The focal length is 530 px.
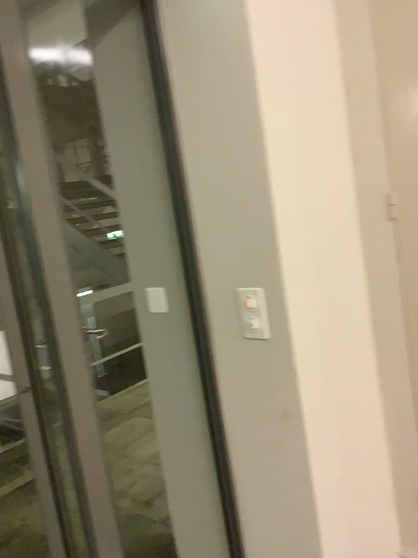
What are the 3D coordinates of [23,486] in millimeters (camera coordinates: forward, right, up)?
(3056, -1057, -1184)

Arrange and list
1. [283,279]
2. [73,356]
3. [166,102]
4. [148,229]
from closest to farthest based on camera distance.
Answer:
[73,356]
[283,279]
[166,102]
[148,229]

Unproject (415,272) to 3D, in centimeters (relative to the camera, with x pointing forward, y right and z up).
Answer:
(160, 62, 2)

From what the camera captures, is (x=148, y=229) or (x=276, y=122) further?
(x=148, y=229)

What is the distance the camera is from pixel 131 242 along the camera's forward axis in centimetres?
172

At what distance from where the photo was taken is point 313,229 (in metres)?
1.40

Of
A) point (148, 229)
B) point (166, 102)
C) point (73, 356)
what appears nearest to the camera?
point (73, 356)

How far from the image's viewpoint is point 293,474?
4.88 feet

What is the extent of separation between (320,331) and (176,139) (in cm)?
68

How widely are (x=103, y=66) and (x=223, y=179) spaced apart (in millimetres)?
584

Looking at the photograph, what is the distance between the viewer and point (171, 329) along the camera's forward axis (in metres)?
1.72

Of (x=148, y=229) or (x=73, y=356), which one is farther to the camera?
(x=148, y=229)

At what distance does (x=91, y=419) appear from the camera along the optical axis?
49.5 inches

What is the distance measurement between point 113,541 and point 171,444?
55cm

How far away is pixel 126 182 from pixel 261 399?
0.80m

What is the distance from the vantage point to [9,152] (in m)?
1.22

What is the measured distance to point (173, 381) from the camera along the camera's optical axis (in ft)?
5.76

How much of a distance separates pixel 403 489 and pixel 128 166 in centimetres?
137

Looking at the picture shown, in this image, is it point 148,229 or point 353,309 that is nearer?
point 353,309

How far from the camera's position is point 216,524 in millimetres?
1768

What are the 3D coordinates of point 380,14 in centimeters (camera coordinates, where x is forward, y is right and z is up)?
(151, 50, 76)

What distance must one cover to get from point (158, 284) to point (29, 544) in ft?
5.40

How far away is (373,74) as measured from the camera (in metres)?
1.56
